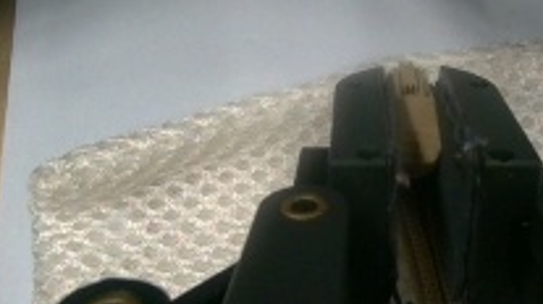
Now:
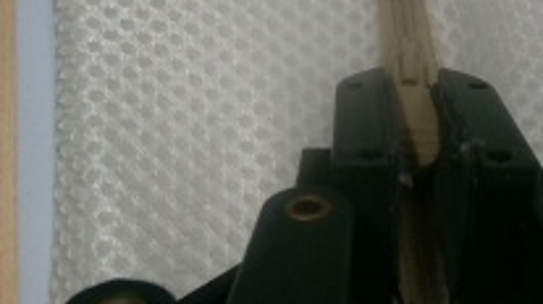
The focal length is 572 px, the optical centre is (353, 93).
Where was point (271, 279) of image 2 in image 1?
on the gripper
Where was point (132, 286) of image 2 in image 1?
on the gripper
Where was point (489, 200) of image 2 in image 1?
on the gripper
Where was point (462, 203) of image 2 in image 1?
on the gripper
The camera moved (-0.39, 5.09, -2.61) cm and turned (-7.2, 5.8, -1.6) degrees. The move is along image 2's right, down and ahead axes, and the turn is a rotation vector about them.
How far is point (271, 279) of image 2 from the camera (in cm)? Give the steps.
Same point in image 1: it moves with the camera, so can't triangulate
Depth by eye: about 5.8 cm
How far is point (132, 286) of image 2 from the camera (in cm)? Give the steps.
Same point in image 1: it moves with the camera, so can't triangulate
Depth by eye: about 6.0 cm
